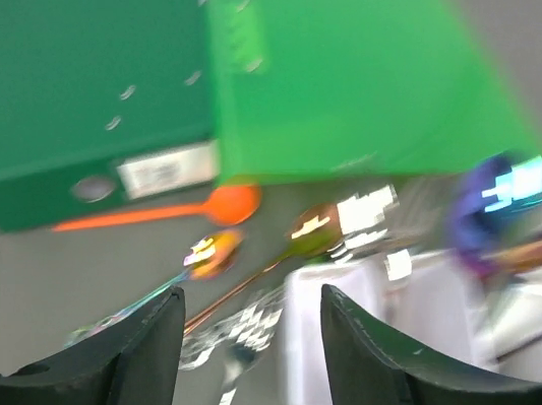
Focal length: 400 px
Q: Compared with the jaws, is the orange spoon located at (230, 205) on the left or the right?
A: left
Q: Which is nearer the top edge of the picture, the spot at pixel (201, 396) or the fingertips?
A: the fingertips
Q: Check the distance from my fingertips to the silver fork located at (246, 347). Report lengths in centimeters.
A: ~18.4 cm
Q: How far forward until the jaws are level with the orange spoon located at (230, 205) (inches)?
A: ~6.6 in
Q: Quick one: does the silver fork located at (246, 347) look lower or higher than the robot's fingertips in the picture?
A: lower
